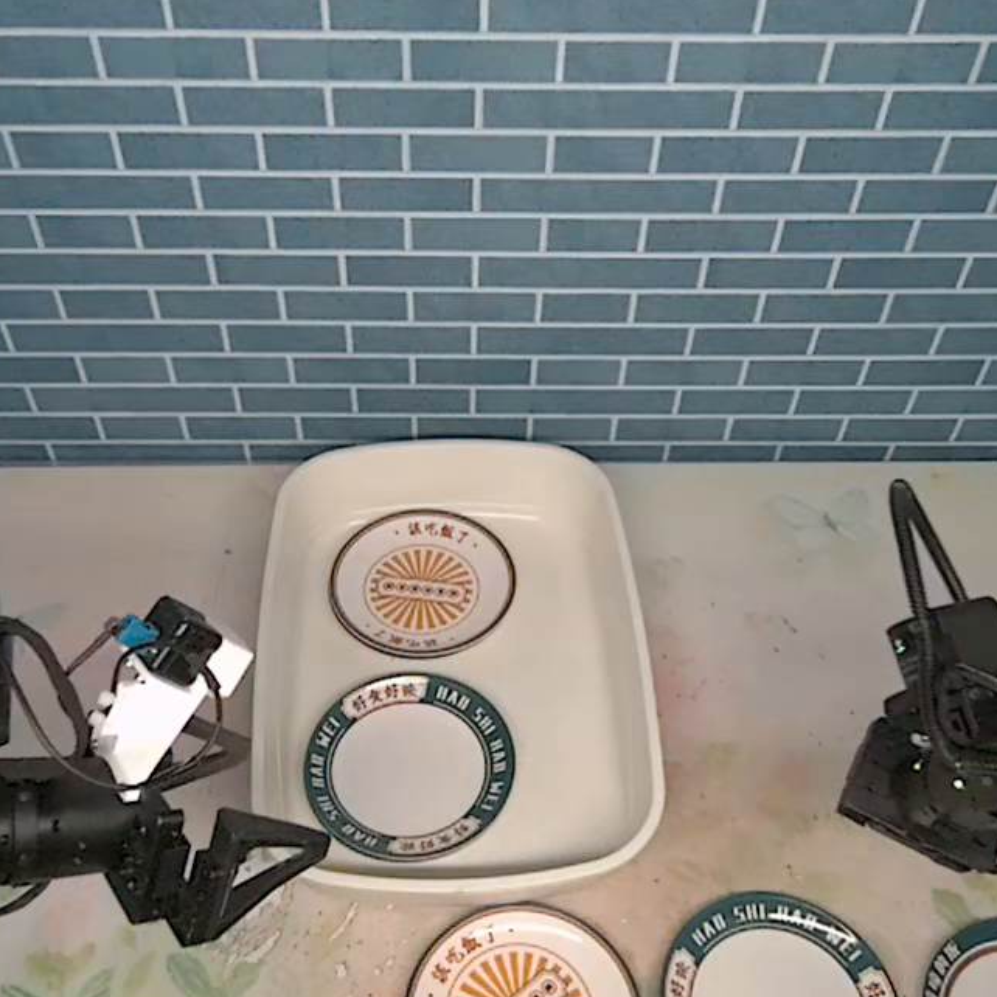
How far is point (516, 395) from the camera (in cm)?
120.0
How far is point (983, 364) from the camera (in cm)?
118.0
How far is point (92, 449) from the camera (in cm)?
125.4
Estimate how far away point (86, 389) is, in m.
1.193
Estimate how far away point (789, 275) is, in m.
1.085
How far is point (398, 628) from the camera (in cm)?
108.3
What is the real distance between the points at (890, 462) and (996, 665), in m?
0.683
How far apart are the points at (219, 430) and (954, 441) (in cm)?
80.4
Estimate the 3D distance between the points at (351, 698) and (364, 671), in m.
0.043
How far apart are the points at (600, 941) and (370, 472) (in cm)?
48.2
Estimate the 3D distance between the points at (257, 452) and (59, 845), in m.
0.782
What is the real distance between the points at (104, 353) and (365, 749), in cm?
49.5
